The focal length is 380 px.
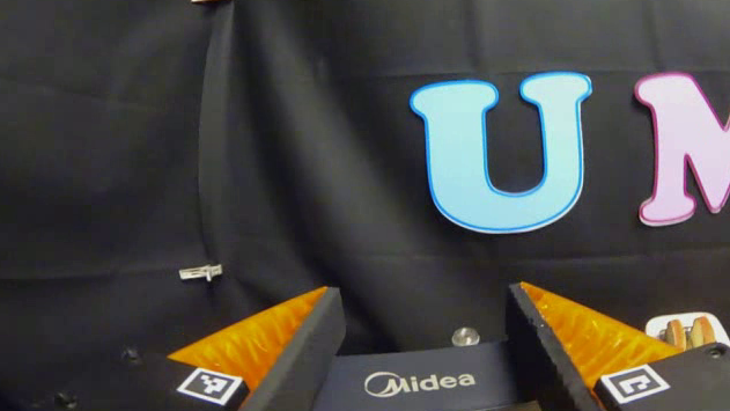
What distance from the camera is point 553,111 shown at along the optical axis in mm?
552

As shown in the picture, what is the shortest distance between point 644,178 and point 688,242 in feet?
0.556

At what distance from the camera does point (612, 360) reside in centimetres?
8.2

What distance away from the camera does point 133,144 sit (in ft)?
2.122

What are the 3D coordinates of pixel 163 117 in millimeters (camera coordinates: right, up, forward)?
(-451, 189, 710)

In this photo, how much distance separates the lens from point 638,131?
0.491 meters

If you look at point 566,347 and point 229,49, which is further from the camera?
point 229,49

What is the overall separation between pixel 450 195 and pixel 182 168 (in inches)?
22.91

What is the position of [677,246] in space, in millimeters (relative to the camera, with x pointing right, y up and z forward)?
(534, -120, 481)

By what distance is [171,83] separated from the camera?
716 mm

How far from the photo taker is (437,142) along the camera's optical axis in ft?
2.120

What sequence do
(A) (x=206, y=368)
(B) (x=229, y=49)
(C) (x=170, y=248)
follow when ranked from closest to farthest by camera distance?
(A) (x=206, y=368) → (C) (x=170, y=248) → (B) (x=229, y=49)

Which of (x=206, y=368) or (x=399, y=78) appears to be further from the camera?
(x=399, y=78)

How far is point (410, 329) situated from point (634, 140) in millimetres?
574

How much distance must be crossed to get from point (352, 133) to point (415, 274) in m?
0.334

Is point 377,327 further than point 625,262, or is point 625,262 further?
point 377,327

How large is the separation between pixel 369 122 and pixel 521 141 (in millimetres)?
293

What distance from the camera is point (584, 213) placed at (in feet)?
1.802

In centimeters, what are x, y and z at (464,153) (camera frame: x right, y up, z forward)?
(17.4, 10.1, 62.6)

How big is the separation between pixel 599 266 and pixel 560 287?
0.265ft

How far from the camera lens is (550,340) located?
0.335 ft

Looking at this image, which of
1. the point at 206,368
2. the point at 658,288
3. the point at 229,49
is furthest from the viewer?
the point at 229,49

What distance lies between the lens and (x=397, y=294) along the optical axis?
2.299ft
